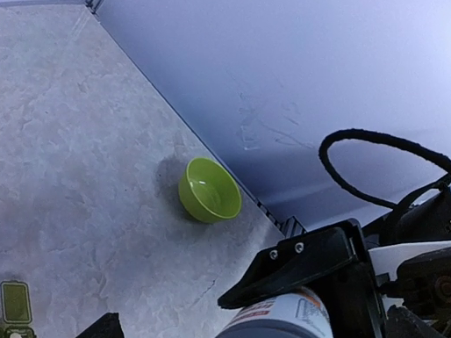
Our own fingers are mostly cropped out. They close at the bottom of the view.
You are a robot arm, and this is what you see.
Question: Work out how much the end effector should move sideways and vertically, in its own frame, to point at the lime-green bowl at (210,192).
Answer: Go 6.9 centimetres left and 16.7 centimetres down.

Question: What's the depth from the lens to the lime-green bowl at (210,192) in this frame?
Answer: Depth: 52.6 centimetres.

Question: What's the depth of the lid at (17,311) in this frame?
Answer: Depth: 20.5 centimetres.

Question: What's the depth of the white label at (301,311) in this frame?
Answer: Depth: 11.8 centimetres.

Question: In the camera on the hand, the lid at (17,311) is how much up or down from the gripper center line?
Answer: 11.0 centimetres down in the tool frame.

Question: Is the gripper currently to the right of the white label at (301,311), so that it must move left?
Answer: No.

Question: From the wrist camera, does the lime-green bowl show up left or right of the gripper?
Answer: It's left for the lime-green bowl.

